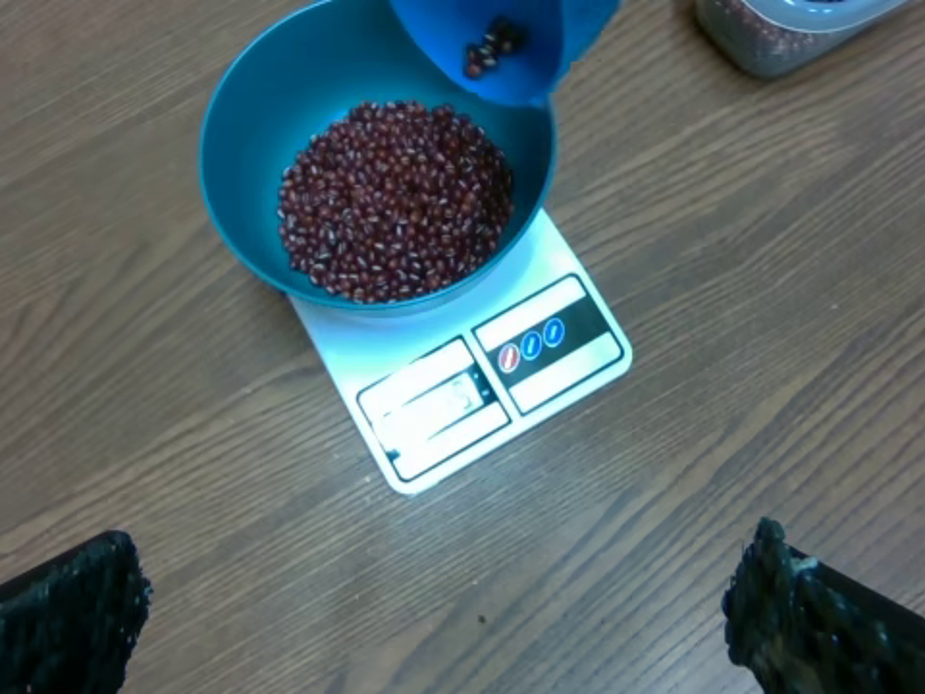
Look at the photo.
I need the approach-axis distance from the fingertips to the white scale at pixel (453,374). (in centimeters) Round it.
About 23cm.
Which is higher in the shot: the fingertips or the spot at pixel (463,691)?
The fingertips are higher in the shot.
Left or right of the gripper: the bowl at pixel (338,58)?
I'd say left.
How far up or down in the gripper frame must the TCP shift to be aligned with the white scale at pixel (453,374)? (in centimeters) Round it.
It's 9cm down.
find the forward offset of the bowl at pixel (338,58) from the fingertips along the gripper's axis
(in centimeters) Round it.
30cm in the pointing direction.
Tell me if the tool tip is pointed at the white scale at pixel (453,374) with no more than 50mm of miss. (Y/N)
N
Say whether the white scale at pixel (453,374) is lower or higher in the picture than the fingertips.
In the picture, the white scale at pixel (453,374) appears higher than the fingertips.
